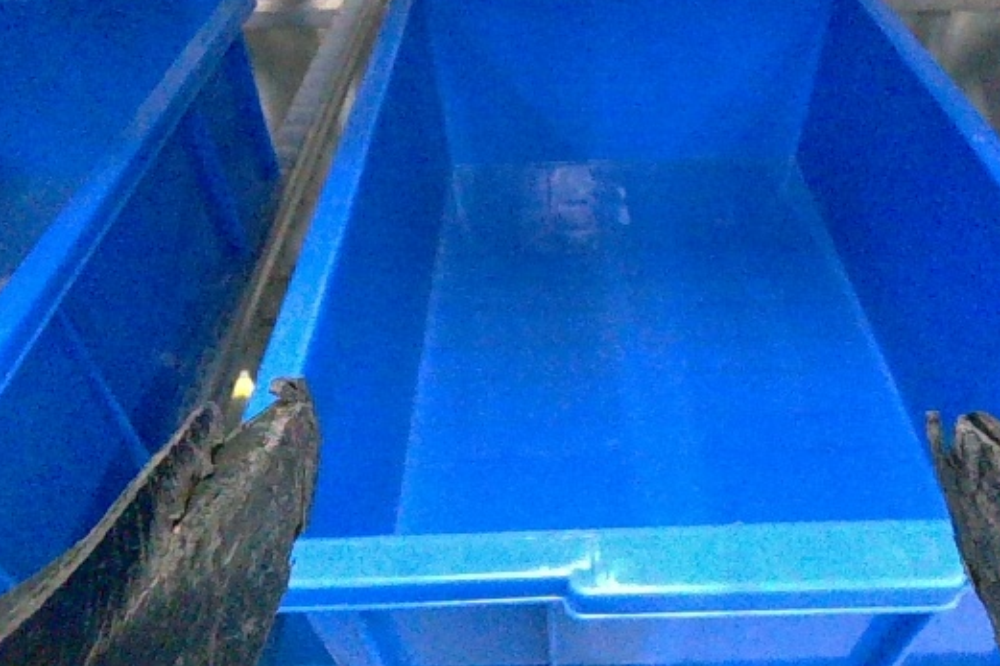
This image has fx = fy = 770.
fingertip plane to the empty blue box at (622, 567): 7 cm.
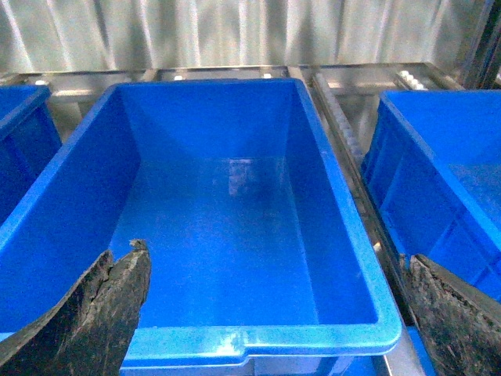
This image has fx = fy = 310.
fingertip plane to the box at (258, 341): 6 cm.
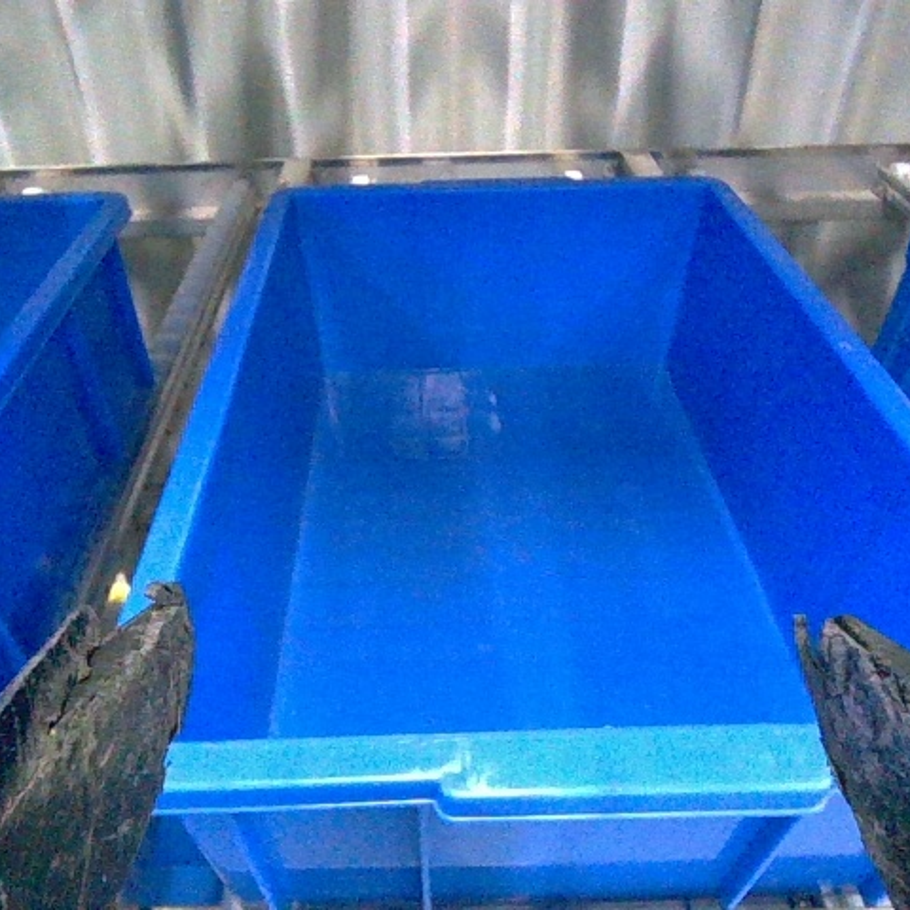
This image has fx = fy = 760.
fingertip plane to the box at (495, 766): 7 cm.
